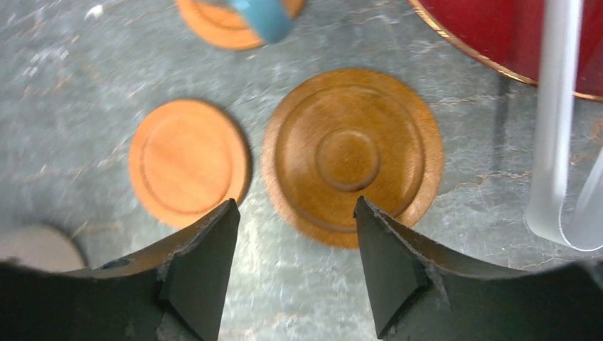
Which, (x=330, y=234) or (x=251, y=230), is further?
(x=251, y=230)

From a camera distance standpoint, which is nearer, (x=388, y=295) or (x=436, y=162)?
(x=388, y=295)

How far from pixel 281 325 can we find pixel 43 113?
24.2cm

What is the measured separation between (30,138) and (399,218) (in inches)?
11.19

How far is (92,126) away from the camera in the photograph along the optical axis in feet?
0.753

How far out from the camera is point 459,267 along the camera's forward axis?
2.77 inches

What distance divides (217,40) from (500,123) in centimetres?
18.2

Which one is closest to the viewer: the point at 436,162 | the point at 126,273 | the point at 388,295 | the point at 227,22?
the point at 126,273

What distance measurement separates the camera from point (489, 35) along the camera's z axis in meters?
0.172

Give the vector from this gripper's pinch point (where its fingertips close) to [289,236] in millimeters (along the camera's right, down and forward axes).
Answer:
(-6, 28, 59)

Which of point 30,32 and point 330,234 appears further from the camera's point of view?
point 30,32

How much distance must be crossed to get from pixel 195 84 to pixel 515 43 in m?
0.197

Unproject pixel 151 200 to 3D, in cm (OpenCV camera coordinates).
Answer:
(-10.6, 2.1, 21.8)

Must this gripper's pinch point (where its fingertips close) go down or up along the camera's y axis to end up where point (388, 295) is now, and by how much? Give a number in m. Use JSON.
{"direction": "down", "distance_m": 0.023}

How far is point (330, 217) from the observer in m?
0.193

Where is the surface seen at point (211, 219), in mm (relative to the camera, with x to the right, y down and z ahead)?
(-33, 18, 116)

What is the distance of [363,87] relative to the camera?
182 millimetres

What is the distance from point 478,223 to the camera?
18.6 centimetres

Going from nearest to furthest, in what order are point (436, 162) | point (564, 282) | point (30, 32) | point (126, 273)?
point (564, 282) → point (126, 273) → point (436, 162) → point (30, 32)

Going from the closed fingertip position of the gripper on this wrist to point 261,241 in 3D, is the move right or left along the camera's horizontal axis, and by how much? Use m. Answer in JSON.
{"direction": "left", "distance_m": 0.025}

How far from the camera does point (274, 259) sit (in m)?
0.212

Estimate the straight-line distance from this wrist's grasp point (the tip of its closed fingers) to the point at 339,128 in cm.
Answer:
6.5

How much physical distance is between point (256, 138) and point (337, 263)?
0.327 ft

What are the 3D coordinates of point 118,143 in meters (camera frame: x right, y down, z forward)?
(-0.135, -0.021, 0.227)

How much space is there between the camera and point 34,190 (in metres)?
0.245

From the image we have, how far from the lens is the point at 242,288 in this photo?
0.718 ft

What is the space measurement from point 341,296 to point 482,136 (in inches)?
5.30
